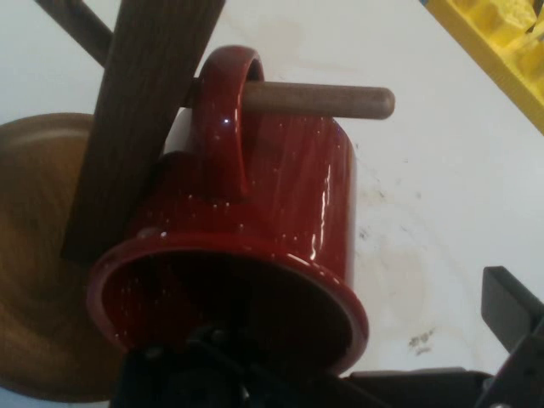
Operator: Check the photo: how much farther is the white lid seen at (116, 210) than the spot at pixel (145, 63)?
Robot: Can't see any white lid.
Operator: How much distance separates the camera from the red mug seen at (288, 195)?
Robot: 16.5 cm.
